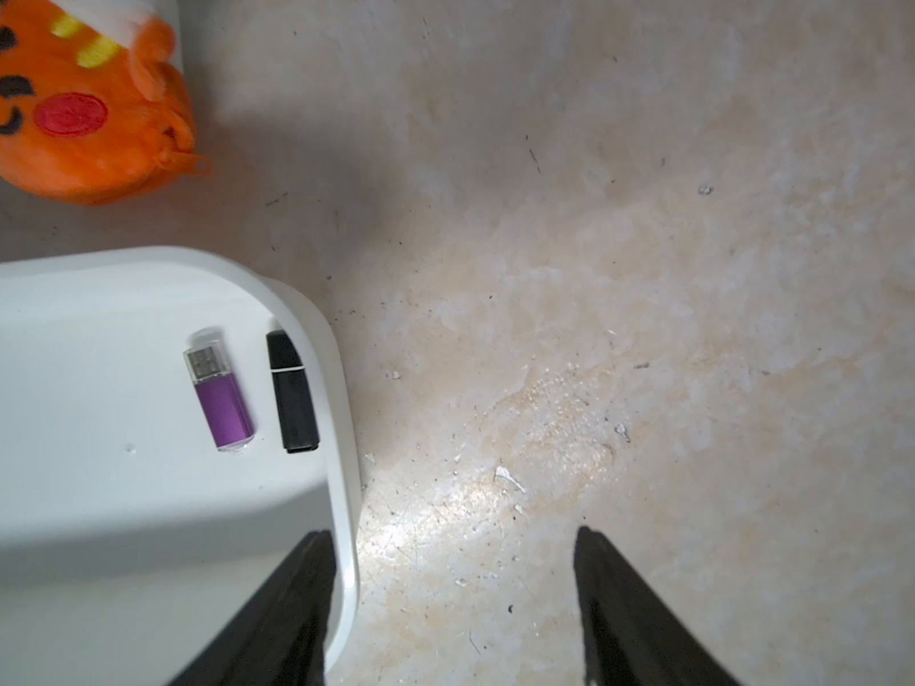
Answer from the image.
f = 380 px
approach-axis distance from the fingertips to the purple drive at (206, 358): 9.9 cm
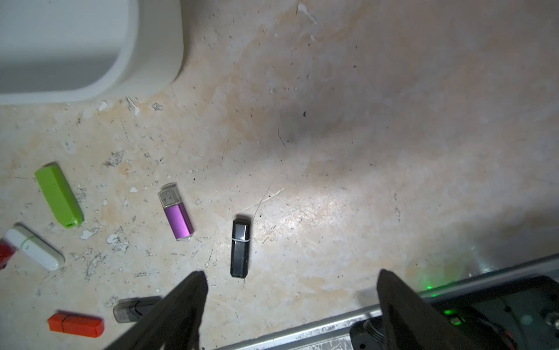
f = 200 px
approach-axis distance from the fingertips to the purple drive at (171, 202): 9.1 cm
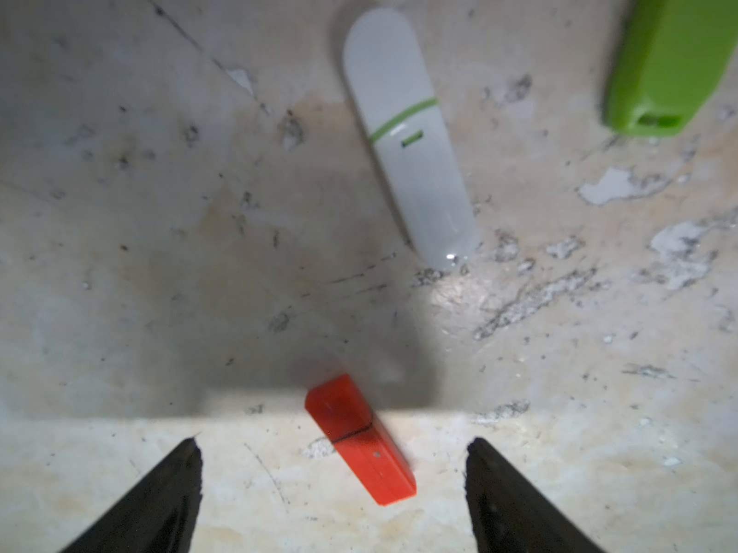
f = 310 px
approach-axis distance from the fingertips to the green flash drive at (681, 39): 1.6 cm
